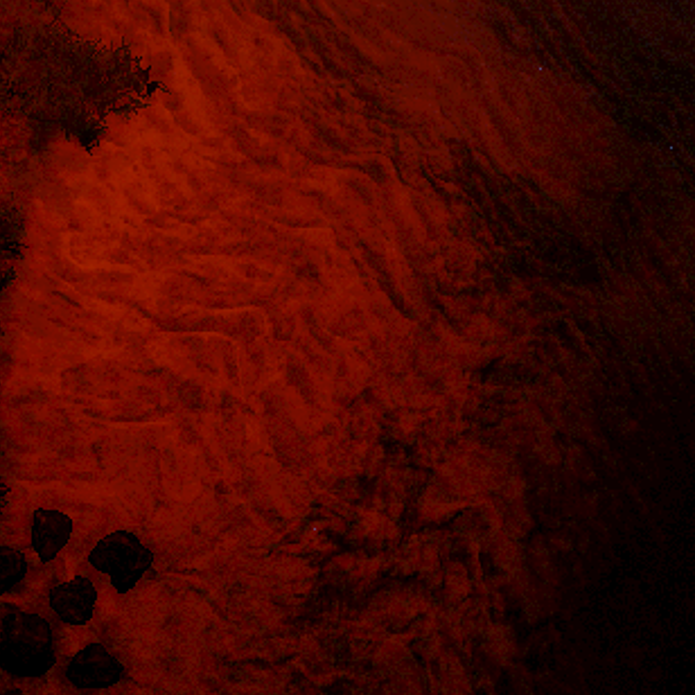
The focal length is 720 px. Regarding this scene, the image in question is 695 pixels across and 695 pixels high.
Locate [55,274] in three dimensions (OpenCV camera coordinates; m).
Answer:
(-1.21, -0.29, 2.91)

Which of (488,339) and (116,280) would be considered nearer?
(116,280)

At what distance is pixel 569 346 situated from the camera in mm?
4276

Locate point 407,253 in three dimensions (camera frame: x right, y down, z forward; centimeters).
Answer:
(29, -47, 399)

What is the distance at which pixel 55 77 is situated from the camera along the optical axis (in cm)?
320

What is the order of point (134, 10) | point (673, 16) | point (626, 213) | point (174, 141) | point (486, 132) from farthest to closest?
point (673, 16) → point (626, 213) → point (486, 132) → point (134, 10) → point (174, 141)

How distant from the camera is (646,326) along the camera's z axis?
4680mm

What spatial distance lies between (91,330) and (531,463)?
88.3 inches

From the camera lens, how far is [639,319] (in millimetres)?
4684

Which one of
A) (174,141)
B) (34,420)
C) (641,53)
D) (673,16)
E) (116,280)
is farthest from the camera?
(673,16)

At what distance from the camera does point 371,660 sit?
2801 mm

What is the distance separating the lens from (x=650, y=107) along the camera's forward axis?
233 inches

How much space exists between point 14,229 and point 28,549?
4.19 ft

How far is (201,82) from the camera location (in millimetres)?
3822

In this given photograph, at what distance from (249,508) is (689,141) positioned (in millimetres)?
4801

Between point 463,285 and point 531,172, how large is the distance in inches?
47.5

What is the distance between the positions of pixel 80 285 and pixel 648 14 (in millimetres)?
5610

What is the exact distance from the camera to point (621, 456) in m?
4.05

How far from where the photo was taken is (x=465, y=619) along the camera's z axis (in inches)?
122

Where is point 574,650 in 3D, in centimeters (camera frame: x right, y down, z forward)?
(103, 141, 332)

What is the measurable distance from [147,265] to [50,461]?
3.33 feet

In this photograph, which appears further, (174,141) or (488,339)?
(488,339)

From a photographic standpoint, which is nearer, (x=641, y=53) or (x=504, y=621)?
(x=504, y=621)
